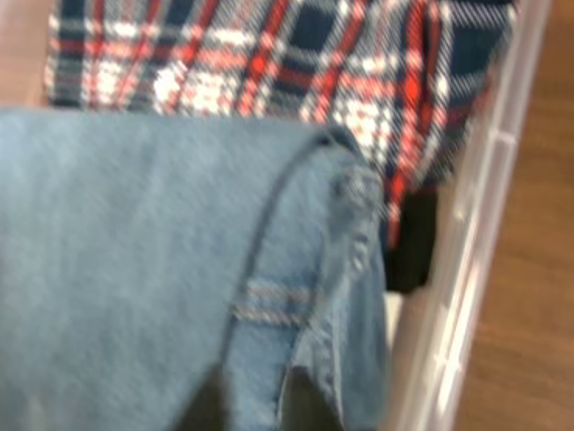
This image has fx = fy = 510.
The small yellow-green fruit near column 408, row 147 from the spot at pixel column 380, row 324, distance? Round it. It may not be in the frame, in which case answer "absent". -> absent
